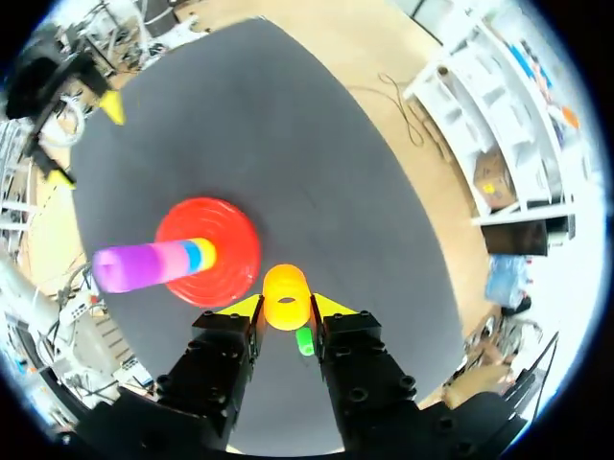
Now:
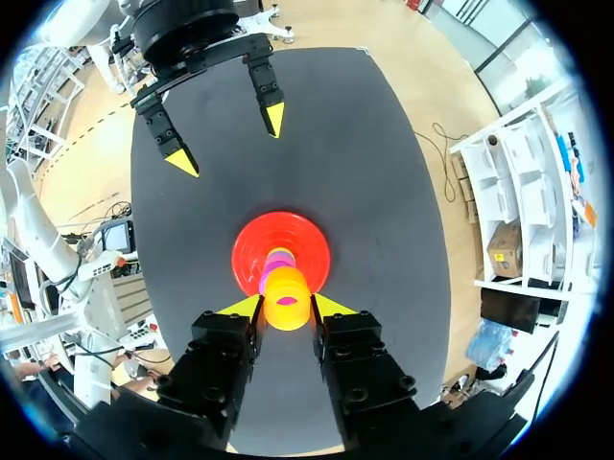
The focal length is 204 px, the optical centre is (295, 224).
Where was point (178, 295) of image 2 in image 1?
[137, 316]
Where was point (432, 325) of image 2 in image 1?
[425, 282]
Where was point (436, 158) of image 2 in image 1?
[390, 108]
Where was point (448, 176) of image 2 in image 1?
[410, 122]
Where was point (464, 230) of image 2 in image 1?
[443, 171]
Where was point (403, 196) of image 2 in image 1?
[333, 141]
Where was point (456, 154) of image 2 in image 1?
[411, 98]
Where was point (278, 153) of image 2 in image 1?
[182, 144]
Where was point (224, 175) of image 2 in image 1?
[140, 185]
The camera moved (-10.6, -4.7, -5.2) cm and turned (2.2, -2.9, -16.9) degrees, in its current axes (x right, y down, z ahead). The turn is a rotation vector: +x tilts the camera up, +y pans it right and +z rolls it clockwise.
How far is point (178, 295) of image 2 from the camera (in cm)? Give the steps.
In image 1: (137, 316)
Lens distortion: too large to triangulate
Depth by eye ≈ 34.1 cm
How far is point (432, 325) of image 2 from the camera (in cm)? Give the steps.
In image 1: (425, 282)
Lens distortion: too large to triangulate
Depth by eye ≈ 36.8 cm
